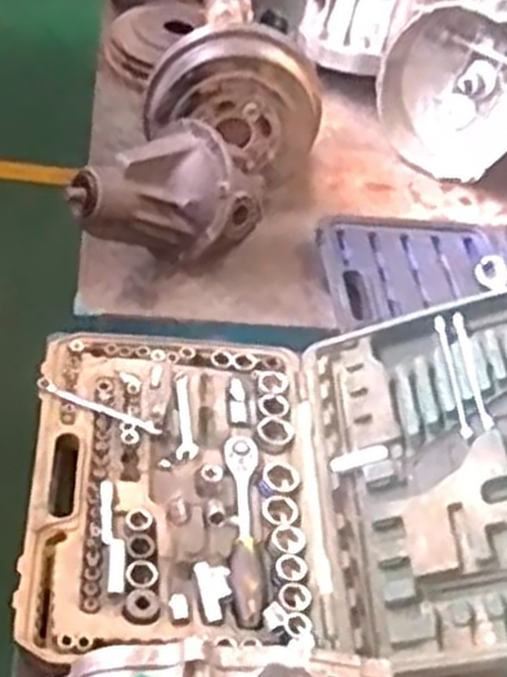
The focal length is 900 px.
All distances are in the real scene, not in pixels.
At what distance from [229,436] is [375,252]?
47.7 centimetres

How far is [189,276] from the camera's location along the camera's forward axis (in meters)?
1.351

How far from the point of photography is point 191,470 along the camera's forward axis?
1.021 metres

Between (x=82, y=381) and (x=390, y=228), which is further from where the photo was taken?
(x=390, y=228)

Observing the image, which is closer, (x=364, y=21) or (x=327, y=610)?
(x=327, y=610)

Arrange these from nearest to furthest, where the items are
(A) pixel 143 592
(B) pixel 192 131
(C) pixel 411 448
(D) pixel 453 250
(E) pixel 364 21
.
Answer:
(A) pixel 143 592 → (C) pixel 411 448 → (B) pixel 192 131 → (D) pixel 453 250 → (E) pixel 364 21

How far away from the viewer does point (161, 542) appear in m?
0.942

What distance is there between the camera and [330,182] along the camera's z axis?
1.595 metres

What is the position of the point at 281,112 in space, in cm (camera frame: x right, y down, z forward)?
(3.7, -32.7, 142.0)

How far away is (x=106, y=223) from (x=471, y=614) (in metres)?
0.692

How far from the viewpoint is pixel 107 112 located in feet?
5.580

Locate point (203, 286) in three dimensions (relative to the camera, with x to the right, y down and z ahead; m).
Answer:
(-0.074, -0.073, 1.342)

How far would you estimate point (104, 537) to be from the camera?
0.933 m

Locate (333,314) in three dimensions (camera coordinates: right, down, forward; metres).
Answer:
(0.111, -0.030, 1.305)

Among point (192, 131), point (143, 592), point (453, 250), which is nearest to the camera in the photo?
point (143, 592)

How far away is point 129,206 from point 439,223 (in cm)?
54.8

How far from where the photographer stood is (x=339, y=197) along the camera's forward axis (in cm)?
157.1

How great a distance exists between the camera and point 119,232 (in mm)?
1266

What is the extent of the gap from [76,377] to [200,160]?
36.4 cm

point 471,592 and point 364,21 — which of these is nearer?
point 471,592

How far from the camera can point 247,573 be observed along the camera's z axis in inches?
36.90

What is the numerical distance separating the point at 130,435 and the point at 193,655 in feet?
1.520

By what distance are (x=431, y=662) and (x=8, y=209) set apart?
1872 millimetres
